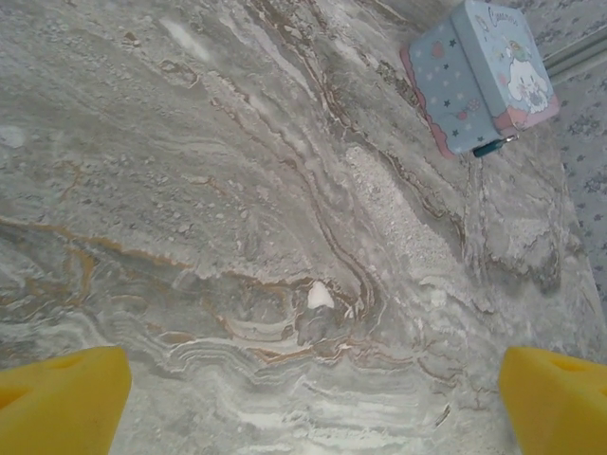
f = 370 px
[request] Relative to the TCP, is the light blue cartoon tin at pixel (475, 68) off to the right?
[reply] Yep
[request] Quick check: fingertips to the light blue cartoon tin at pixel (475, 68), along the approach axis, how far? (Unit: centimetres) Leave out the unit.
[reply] 29.8
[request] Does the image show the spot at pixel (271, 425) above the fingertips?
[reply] Nope
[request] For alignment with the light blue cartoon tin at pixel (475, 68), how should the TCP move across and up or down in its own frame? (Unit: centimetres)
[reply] right by 14.7; up by 5.8
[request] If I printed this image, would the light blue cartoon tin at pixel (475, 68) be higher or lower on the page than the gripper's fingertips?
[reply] Higher
